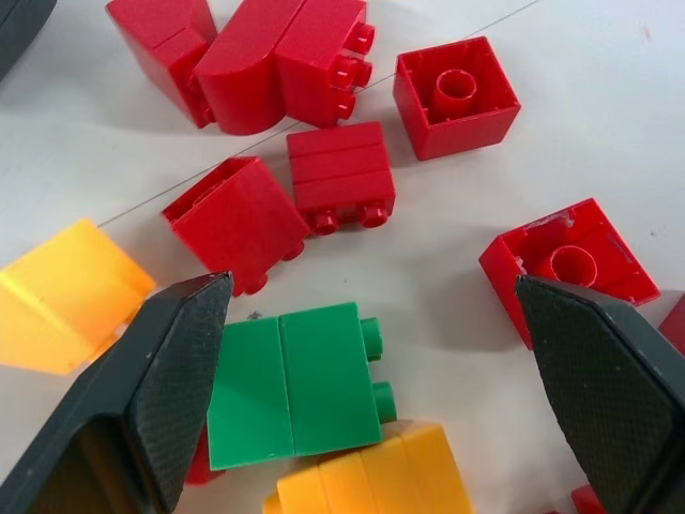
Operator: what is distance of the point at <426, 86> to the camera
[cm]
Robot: 14.8cm.
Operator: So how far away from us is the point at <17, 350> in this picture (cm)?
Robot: 11.3cm.
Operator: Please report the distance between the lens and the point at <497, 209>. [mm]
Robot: 141mm.
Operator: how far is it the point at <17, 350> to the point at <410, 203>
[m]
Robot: 0.124m.
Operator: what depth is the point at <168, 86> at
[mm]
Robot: 150mm.
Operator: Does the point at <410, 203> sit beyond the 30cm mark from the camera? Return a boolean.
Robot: False
